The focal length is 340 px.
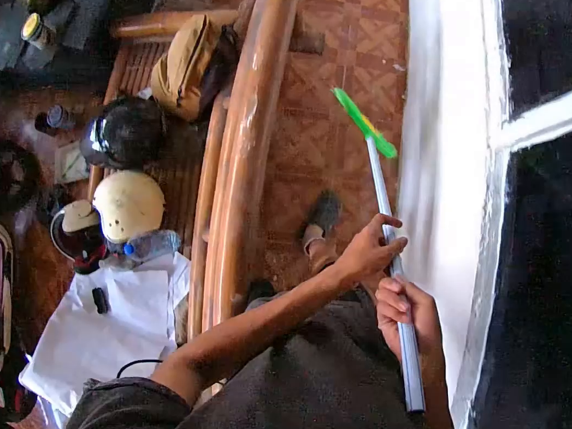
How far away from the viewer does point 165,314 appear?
1.165 meters

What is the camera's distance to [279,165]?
1.374 m

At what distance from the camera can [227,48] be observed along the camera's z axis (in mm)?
993

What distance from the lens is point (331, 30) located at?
1.406m

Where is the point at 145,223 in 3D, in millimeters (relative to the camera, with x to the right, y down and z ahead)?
(-455, 34, 1018)

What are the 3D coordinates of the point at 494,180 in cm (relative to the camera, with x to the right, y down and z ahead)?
(48.6, -7.3, 67.5)

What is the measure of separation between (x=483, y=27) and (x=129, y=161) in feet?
3.908

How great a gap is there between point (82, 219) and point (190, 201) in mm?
405

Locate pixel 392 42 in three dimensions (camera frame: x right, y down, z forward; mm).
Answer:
(503, -845, 1432)

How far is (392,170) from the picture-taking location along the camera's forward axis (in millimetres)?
1444

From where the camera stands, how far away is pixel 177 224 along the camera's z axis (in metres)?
1.195

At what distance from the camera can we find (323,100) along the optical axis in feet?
4.594

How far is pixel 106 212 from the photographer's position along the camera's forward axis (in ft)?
3.221

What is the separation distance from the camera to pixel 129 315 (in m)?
1.177
